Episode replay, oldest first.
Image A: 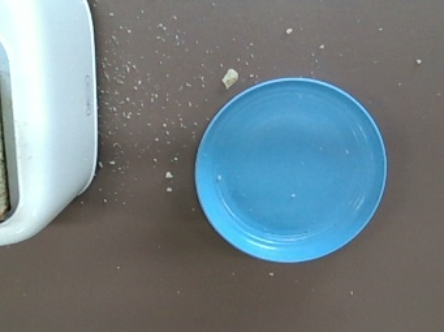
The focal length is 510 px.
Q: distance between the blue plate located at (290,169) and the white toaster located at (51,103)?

Between the blue plate located at (290,169) and the white toaster located at (51,103), the distance is 259 mm.

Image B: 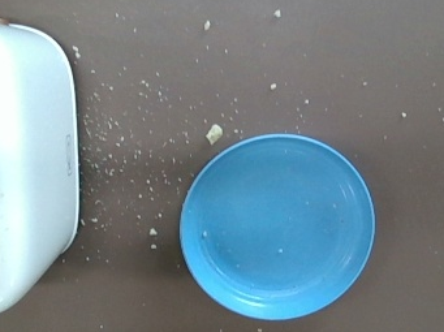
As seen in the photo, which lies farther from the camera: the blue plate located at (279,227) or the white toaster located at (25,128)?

In this photo, of the blue plate located at (279,227) and the white toaster located at (25,128), the more distant one is the blue plate.

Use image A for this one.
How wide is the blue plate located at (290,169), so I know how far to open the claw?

The breadth of the blue plate located at (290,169) is about 197 mm.

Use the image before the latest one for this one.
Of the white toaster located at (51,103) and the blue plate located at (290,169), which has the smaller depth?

Of the white toaster located at (51,103) and the blue plate located at (290,169), the one in front from the camera's view is the white toaster.

